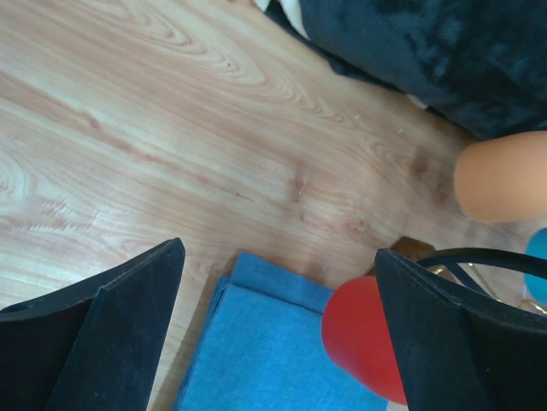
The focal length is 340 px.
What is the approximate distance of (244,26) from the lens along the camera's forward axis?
352 mm

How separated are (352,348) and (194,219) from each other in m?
0.189

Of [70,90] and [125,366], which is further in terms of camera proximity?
[70,90]

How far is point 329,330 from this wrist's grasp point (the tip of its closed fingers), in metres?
0.143

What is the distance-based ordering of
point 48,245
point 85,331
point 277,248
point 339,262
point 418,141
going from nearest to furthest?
point 85,331, point 48,245, point 277,248, point 339,262, point 418,141

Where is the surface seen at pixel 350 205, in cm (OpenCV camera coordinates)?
(8.5, -0.3, 39.6)

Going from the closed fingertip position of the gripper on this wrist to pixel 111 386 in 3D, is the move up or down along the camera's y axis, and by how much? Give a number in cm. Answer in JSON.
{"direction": "down", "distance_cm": 2.9}

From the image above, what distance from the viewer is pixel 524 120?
32.1 centimetres

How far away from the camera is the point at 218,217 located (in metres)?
0.341

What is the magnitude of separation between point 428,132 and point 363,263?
7.68 inches

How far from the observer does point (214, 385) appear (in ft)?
1.032

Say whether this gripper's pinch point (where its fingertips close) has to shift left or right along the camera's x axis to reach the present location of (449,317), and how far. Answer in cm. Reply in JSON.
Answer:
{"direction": "right", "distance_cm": 4.4}

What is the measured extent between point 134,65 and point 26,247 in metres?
0.190

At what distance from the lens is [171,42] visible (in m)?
0.327

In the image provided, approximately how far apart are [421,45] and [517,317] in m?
0.276

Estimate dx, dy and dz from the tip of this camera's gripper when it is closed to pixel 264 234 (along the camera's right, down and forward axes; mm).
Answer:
(-14, 9, 209)

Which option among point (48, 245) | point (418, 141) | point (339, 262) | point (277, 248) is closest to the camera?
point (48, 245)

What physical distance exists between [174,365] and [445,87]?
0.376 m

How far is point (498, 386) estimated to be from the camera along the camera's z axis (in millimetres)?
65

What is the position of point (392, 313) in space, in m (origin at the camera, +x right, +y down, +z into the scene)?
(0.043, 0.040, 0.125)

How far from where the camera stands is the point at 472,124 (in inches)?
14.42

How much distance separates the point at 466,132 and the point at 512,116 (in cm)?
14.2

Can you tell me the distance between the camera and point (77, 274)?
0.972 ft

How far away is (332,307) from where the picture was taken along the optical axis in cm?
26.6

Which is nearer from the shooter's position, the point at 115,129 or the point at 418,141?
the point at 115,129

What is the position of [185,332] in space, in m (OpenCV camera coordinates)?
(-0.092, 0.122, 0.328)

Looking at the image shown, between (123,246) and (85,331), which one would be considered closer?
(85,331)
